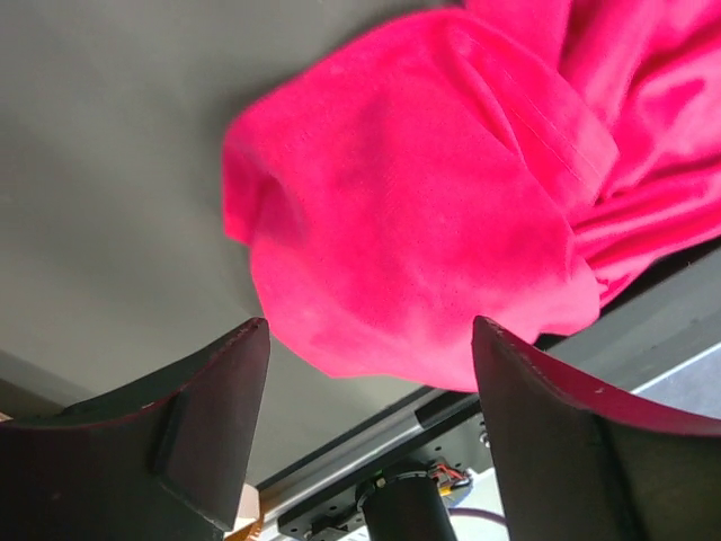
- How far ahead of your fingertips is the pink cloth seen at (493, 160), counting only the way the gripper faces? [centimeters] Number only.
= 5.7
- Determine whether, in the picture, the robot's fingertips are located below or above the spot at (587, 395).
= above
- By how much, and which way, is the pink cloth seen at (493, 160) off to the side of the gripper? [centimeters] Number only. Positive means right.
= 4.7
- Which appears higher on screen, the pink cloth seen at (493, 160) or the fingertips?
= the pink cloth seen at (493, 160)
